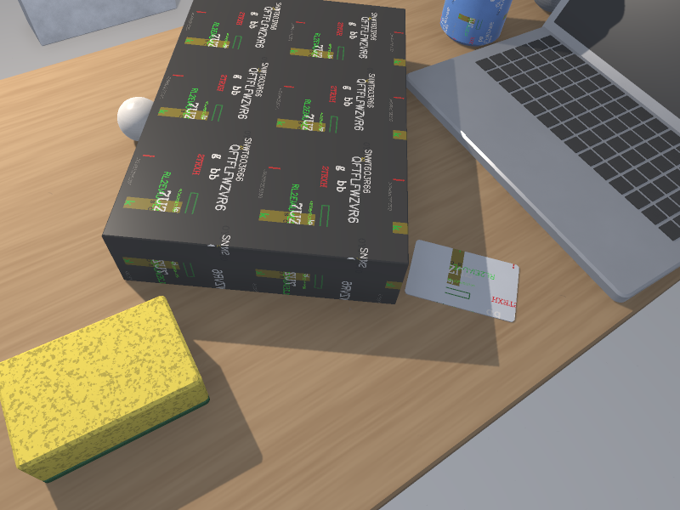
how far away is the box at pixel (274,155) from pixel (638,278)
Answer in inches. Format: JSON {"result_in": 11.9}
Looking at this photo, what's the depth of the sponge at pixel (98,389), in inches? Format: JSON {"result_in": 12.2}
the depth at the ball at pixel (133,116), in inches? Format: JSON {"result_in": 17.6}
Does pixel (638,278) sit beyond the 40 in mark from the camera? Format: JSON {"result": false}
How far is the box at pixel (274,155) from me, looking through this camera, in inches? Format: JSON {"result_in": 15.8}
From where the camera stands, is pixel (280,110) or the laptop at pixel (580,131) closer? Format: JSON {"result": "pixel (280,110)"}
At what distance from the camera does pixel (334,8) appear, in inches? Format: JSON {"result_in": 20.2}
